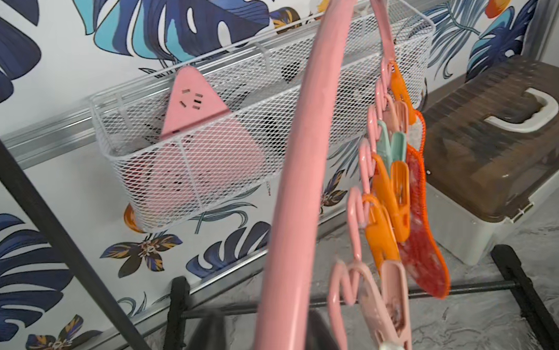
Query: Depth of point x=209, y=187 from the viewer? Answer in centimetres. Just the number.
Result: 36.4
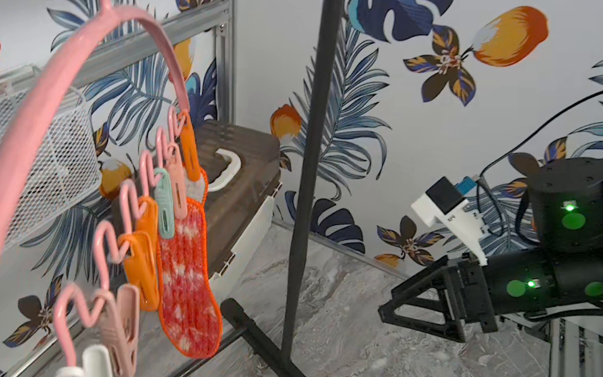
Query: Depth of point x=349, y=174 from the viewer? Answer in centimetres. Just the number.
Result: 87.9
